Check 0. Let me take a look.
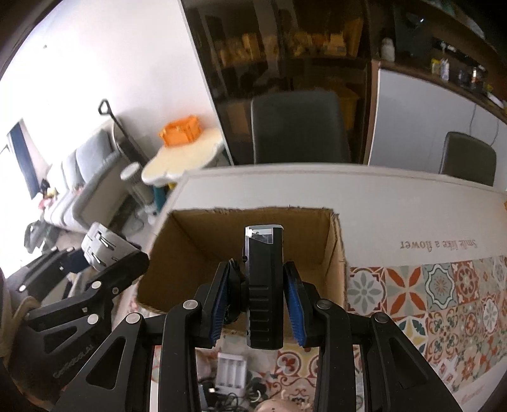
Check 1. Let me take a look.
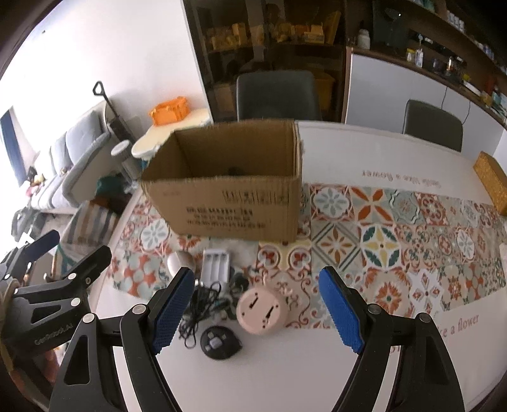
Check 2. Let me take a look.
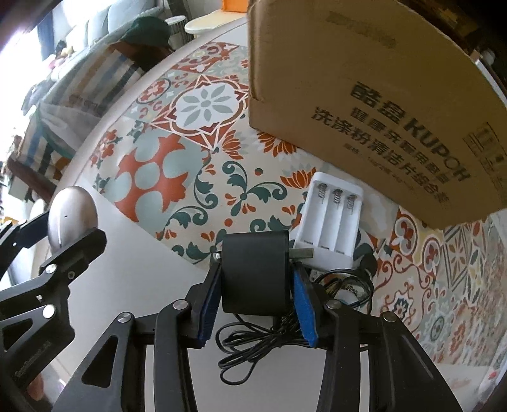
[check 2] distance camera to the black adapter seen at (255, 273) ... 4.4 inches
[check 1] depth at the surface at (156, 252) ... 13.8 inches
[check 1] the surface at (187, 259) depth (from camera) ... 12.1 inches
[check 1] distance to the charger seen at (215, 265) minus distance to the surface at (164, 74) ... -32.3 inches
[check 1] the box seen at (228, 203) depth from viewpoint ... 10.0 inches
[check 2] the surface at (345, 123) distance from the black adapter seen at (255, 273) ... 4.4 inches
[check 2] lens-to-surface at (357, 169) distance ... 5.9 inches
